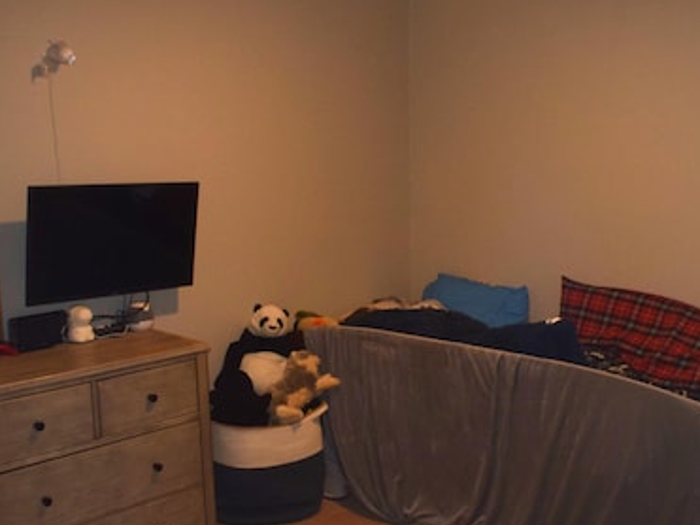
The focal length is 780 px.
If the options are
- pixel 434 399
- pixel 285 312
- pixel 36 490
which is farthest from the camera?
pixel 285 312

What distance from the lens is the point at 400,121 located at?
470 cm

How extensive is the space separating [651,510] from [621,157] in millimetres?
1897

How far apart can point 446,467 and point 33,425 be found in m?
1.57

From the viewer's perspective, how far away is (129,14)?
3404 millimetres

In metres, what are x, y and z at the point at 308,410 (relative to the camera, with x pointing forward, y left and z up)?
(3.46, 0.18, -0.66)

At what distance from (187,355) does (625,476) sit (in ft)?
5.41

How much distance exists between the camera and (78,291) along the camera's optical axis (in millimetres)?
3102

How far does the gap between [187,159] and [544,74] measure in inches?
74.6

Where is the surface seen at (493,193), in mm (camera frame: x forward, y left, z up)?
(4385, -813, 388)

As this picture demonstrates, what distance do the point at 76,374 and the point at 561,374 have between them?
1702 millimetres

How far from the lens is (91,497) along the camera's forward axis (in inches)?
109

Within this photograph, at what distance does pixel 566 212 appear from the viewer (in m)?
4.07

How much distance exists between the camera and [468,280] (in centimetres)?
448

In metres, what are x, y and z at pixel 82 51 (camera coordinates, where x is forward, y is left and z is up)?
(3.27, 1.07, 0.84)

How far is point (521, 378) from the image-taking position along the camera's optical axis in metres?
2.91

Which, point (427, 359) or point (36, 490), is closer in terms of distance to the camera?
point (36, 490)

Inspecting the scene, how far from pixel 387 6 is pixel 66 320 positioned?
101 inches

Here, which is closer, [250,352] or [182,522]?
[182,522]

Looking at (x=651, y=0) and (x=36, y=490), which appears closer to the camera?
(x=36, y=490)

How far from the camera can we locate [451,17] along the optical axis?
4478 mm

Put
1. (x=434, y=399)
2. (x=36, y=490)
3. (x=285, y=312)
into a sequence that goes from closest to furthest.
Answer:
(x=36, y=490) → (x=434, y=399) → (x=285, y=312)

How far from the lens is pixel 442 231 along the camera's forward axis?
4666 mm
